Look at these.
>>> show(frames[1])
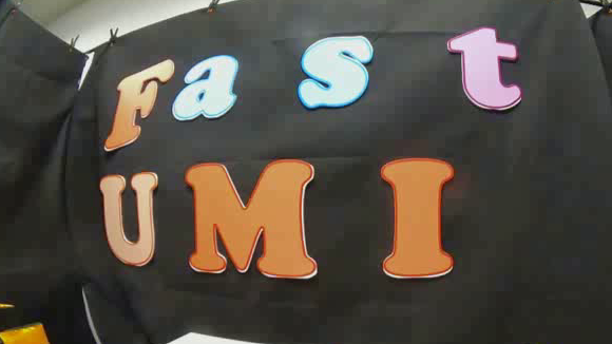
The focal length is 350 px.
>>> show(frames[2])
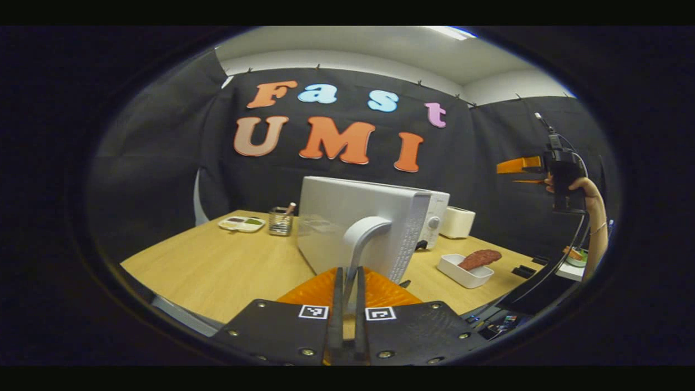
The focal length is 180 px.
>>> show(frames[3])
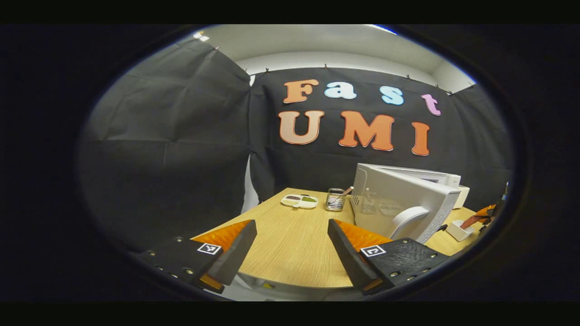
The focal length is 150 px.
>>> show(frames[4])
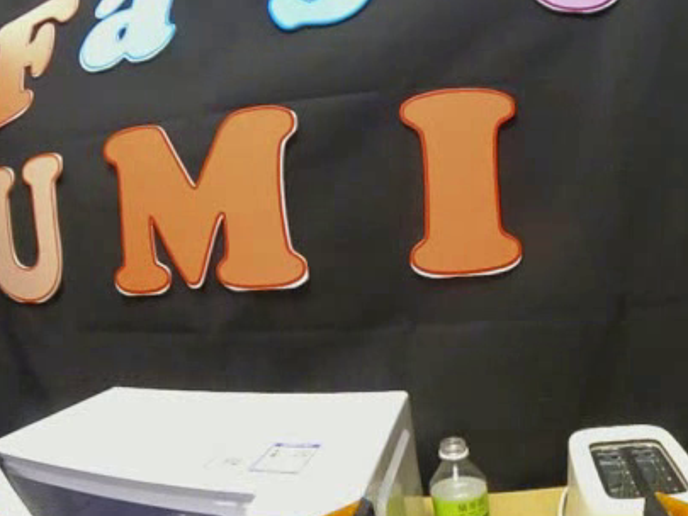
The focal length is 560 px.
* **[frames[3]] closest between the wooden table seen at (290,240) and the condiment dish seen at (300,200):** the wooden table
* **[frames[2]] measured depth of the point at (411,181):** 105cm
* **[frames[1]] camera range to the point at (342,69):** 84cm
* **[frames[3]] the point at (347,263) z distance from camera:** 8cm
